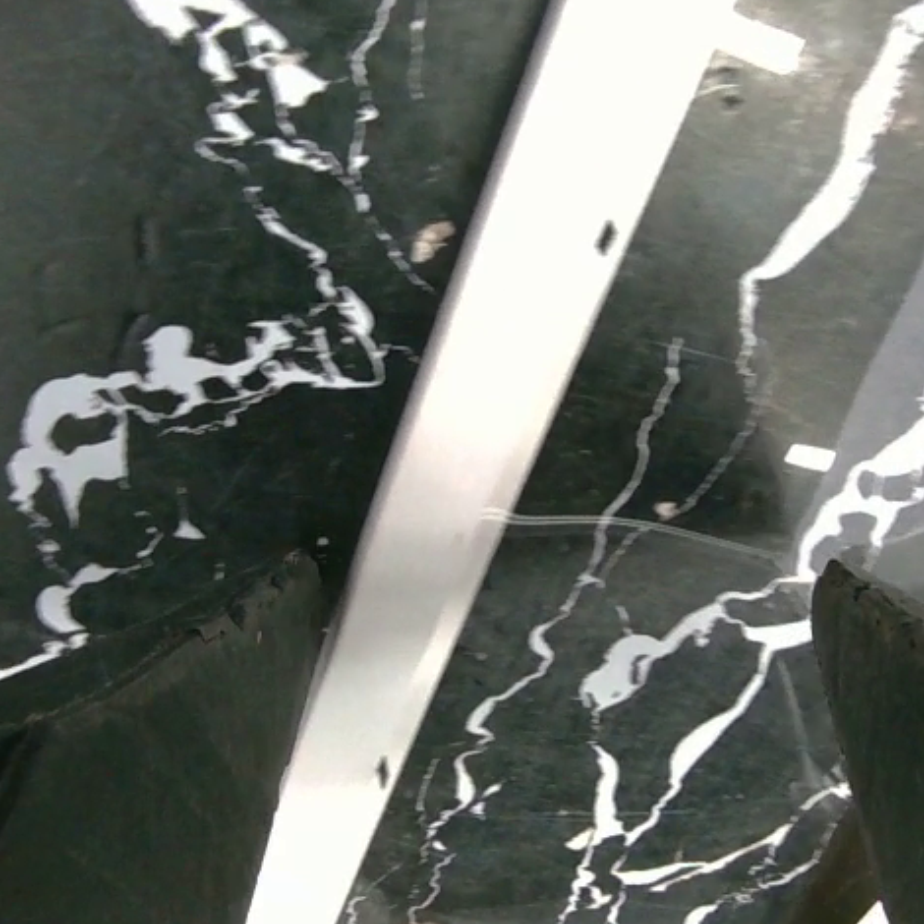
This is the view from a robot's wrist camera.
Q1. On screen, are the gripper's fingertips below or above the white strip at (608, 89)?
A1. below

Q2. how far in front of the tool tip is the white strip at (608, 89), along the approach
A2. 1.4in

